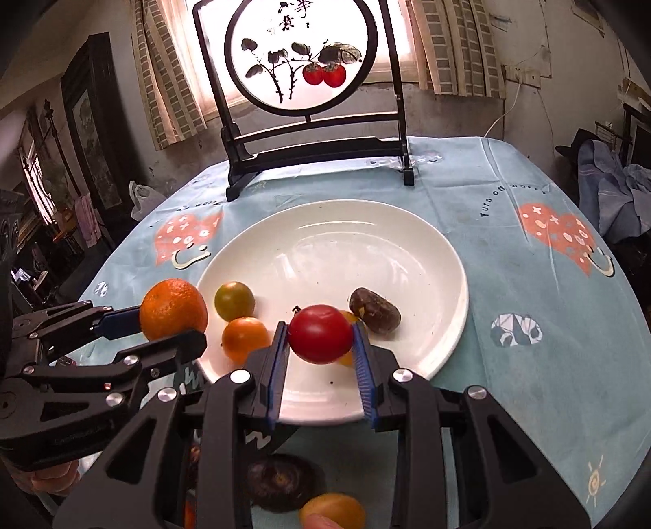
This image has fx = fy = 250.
From where this photo was taken, how far away is the green-yellow fruit located at (234,300)?
1. 2.0 cm
2. 9.7 cm
3. 21.3 cm
4. 4.4 cm
Answer:
3
Compute the norm of the vector from the dark date located at (374,310) to the green-yellow fruit located at (234,300).
1. 12.3 cm
2. 21.3 cm
3. 36.9 cm
Answer:
1
what's the real distance the small orange fruit located at (245,339) to the painted screen located at (303,53)
1. 44.4 cm
2. 84.5 cm
Answer:
1
What is the true 3D distance from the spot at (438,248) to the red tomato located at (320,334)?
1. 16.8 cm
2. 7.8 cm
3. 36.3 cm
4. 78.4 cm
Answer:
1
Camera-to-small orange fruit located at (245,339) range?
1. 7.1 cm
2. 11.2 cm
3. 17.6 cm
4. 27.7 cm
Answer:
3
